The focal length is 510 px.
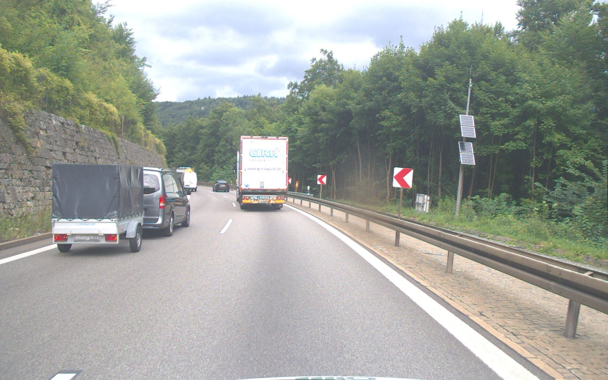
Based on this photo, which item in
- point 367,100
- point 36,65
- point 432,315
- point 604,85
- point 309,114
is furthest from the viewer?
point 309,114

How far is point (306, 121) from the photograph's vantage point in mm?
67259

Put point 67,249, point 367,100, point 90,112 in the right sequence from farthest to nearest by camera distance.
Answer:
point 367,100 > point 90,112 > point 67,249

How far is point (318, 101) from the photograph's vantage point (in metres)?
62.2

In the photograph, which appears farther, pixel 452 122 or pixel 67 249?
pixel 452 122

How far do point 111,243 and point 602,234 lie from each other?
19.8m

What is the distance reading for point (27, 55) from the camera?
62.5ft

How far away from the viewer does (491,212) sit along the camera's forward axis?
30.4m

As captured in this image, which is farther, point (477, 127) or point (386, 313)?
point (477, 127)

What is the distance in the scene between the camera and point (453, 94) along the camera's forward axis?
3429 cm

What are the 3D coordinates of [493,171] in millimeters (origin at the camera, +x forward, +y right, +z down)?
(41006, 14783, -1193)

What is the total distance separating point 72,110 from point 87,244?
47.0 feet

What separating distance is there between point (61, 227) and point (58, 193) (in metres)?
0.60

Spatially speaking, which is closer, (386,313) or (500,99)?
(386,313)

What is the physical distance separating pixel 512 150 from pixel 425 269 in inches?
1249

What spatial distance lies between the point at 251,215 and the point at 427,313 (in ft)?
64.3

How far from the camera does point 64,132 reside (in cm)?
1976

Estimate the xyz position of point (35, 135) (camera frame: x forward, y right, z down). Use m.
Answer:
(16.96, -9.05, -1.63)

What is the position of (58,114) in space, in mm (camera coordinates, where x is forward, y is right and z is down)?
(20293, -9950, -2734)

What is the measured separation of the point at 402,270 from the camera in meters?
9.30

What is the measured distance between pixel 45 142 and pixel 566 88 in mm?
28912

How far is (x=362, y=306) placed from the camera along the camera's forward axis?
259 inches

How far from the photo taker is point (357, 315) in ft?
20.2
